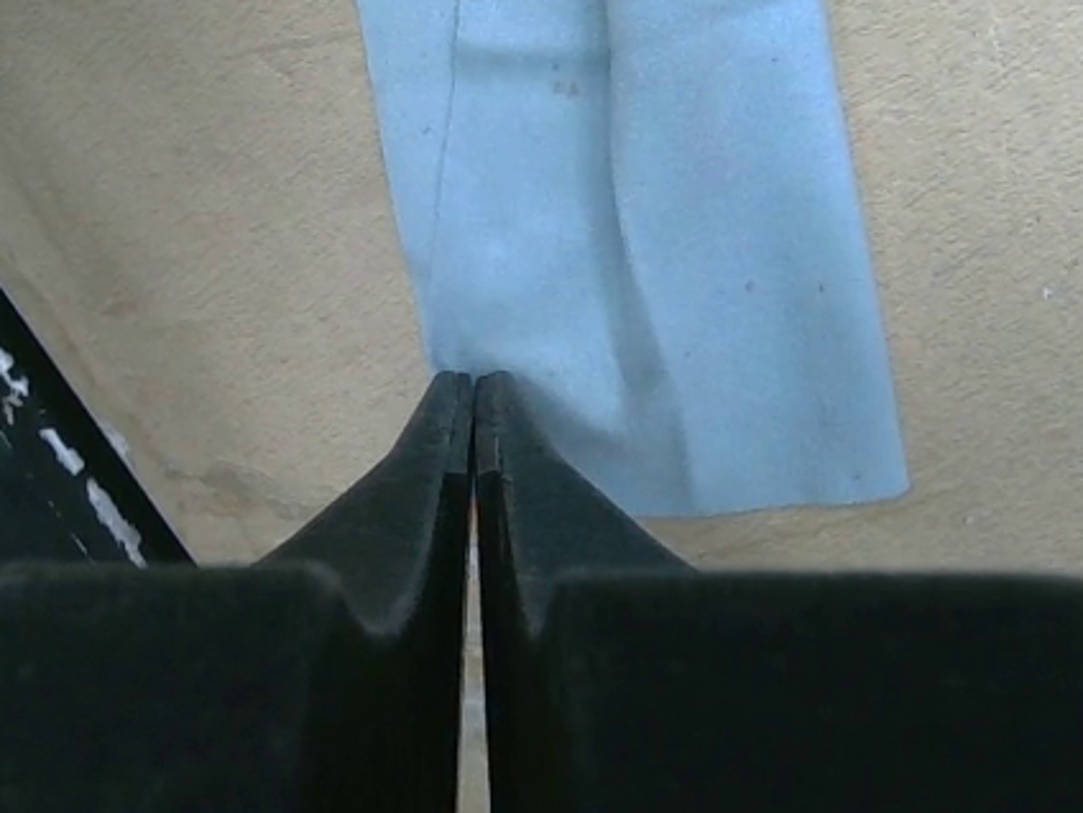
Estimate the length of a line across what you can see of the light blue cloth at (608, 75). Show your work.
Physical size ≈ 6.3 cm
Edge pixels: (381, 117), (826, 35)
Size in pixels = √((826 − 381)² + (117 − 35)²) = 452 px
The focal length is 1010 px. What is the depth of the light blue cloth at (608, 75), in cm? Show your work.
Depth = focal length × physical size / size in pixels = 1010 × 6.3 / 452 = 14.1 cm
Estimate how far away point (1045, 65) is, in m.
0.13
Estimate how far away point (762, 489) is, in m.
0.15
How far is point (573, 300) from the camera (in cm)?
14.7
